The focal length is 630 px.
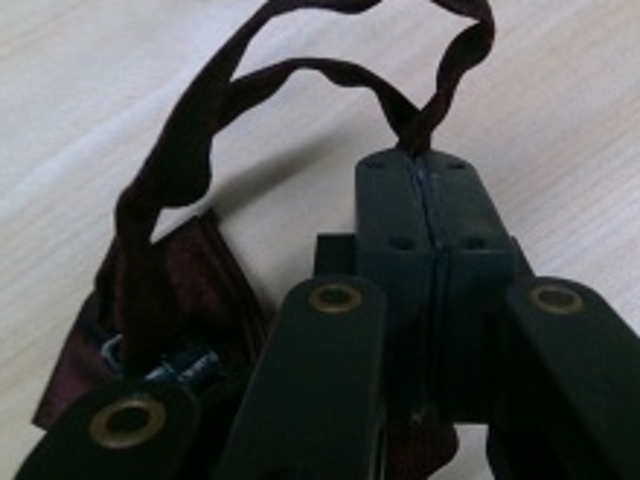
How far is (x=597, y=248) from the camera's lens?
0.145m

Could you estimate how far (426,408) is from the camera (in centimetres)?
9.1

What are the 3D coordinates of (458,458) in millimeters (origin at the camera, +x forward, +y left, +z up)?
(144, -32, -49)

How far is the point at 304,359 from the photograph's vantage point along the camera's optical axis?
6.7 cm

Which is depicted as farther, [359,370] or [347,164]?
[347,164]

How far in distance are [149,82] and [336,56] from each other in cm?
4.6

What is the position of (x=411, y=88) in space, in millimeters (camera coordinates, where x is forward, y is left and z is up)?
(150, -22, 37)

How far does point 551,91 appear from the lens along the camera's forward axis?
14.6cm

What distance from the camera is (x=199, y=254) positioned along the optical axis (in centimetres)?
14.5

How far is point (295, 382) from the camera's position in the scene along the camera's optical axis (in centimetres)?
6.4

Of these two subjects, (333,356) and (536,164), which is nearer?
(333,356)

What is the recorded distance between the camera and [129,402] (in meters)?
0.065

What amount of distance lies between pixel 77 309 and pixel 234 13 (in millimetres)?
82

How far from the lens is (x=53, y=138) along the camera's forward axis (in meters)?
0.159

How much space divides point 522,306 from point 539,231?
0.252ft

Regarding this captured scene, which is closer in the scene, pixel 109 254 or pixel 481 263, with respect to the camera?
pixel 481 263

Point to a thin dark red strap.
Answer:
(231, 85)

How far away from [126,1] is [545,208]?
0.376ft
